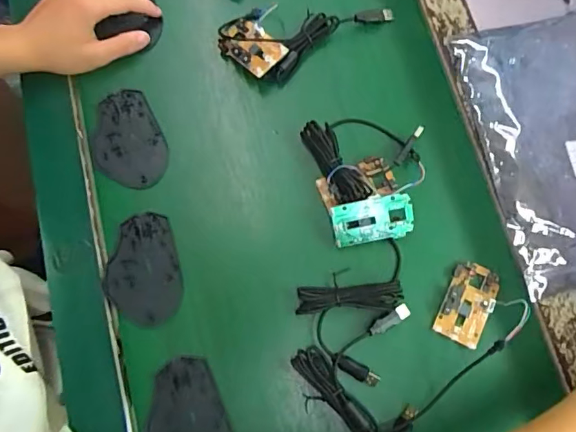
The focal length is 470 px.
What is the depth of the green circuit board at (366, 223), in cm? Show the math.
Edges: (331, 225), (414, 212)
Actual span ≈ 8.2 cm
Span in the image = √((414 - 331)² + (225 - 212)²) = 84 px
Distance = focal length × actual span / span in the image = 470 × 8.2 / 84 = 45.9 cm
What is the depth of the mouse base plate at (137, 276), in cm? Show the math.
Edges: (142, 212), (142, 327)
Actual span ≈ 11.3 cm
Span in the image = 327 - 212 = 115 px
Distance = focal length × actual span / span in the image = 470 × 11.3 / 115 = 46.2 cm
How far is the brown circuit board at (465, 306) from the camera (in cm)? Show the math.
Edges: (483, 266), (453, 341)
Actual span ≈ 7.8 cm
Span in the image = √((483 - 453)² + (341 - 266)²) = 81 px
Distance = focal length × actual span / span in the image = 470 × 7.8 / 81 = 45.3 cm
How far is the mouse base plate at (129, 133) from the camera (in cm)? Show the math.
Edges: (129, 88), (129, 188)
Actual span ≈ 10.5 cm
Span in the image = 188 - 88 = 100 px
Distance = focal length × actual span / span in the image = 470 × 10.5 / 100 = 49.4 cm
